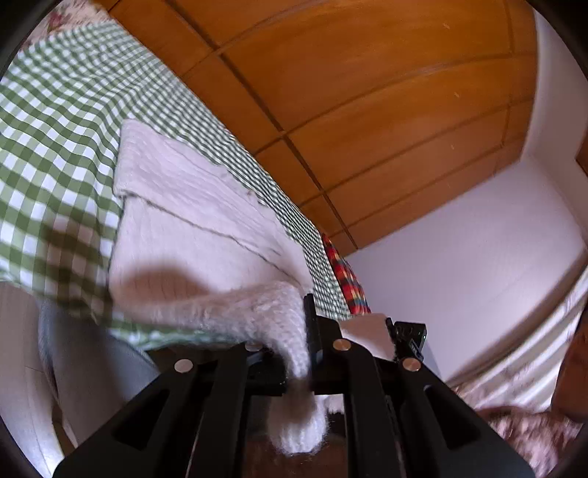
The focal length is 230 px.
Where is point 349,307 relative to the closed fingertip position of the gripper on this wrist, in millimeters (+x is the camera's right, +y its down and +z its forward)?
(244, 229, 803)

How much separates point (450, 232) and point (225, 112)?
164.4 centimetres

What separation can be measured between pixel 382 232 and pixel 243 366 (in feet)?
5.41

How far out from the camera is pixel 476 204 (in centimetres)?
135.6

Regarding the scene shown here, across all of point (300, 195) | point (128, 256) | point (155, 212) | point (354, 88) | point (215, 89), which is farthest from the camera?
point (300, 195)

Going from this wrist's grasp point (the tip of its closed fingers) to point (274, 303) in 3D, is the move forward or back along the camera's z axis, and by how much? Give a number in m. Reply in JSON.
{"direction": "back", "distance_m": 0.021}

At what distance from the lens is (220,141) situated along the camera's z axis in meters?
0.55

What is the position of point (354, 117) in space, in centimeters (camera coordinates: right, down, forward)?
(24.1, -49.6, 75.7)

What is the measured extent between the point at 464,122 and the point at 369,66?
71.6 centimetres

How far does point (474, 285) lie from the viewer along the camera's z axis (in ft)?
3.95

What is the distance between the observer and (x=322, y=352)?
3.21 inches

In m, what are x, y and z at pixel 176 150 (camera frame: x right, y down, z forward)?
(-0.194, -0.160, 0.323)

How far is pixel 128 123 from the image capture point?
228 mm

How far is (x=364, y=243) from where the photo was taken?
5.363 ft

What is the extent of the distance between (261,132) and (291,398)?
2.645ft

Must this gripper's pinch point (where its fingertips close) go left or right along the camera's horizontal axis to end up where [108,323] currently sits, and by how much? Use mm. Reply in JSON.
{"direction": "left", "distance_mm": 148}

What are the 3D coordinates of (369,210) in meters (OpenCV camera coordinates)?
(0.461, -0.210, 1.306)

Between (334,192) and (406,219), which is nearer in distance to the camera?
(334,192)

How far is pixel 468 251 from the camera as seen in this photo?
4.268 ft

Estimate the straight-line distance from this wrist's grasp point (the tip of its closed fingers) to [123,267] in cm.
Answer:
16.4

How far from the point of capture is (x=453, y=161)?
1.07 meters

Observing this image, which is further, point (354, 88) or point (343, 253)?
point (343, 253)

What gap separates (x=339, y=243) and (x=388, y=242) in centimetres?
42.0

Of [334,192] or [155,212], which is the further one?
[334,192]

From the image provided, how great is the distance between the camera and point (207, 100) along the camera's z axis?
0.56 metres

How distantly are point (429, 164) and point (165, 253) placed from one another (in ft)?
4.38

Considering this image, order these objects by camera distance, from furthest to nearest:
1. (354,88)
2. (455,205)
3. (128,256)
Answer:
(455,205), (354,88), (128,256)
